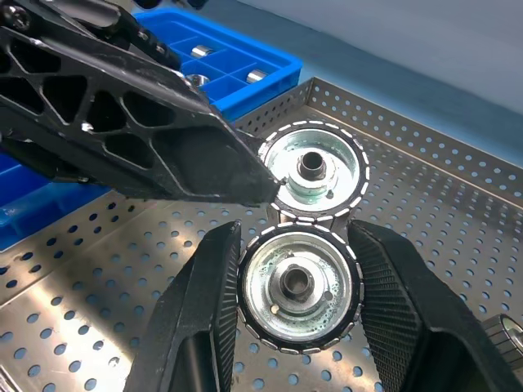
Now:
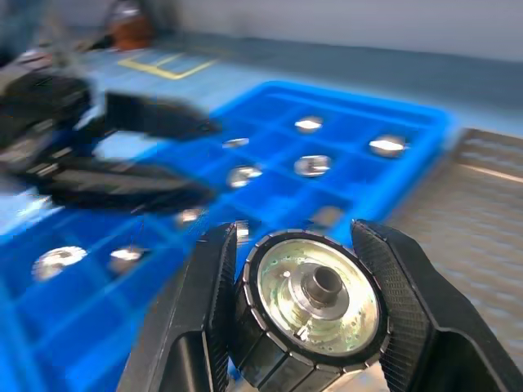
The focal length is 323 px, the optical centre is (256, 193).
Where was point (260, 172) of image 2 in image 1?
hidden
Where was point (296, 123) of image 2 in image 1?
[192, 49]
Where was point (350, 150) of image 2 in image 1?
[225, 74]
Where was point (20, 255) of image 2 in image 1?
out of view
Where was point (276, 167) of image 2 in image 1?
hidden
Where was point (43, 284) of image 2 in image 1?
out of view
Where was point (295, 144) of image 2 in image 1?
[184, 63]
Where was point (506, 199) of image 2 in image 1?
hidden
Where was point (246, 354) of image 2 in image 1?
on the gripper
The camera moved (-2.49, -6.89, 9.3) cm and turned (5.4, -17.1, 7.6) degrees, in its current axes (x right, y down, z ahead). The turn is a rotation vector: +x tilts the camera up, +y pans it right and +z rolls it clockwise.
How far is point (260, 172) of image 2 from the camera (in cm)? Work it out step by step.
Same point in image 1: hidden, so can't triangulate
Depth by eye ≈ 31.6 cm
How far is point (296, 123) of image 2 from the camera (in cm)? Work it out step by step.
Same point in image 1: (192, 49)
Lens distortion: small
With the camera's turn undone = (192, 49) rotated by (-5.4, 17.1, -7.6) degrees = (274, 90)
Shift in y = 90 − 123 = -33 px
Pixels from centre = 90 − 193 = -103 px
Depth = (focal length × move down − pixels from centre × move ahead) ÷ shift = (323 × (-6.89) − (-103) × 9.3) ÷ (-33) = (-2225.47 − (-957.9)) ÷ (-33) = -1267.57 ÷ (-33) = 38.4 cm
